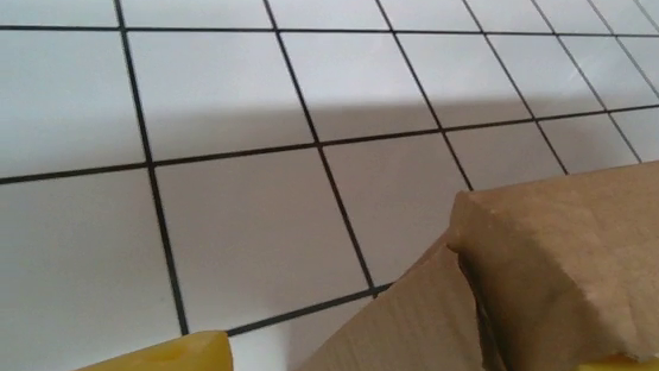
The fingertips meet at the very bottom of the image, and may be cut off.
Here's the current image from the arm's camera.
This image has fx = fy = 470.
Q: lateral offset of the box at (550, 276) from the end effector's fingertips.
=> Roughly 0.029 meters to the right.
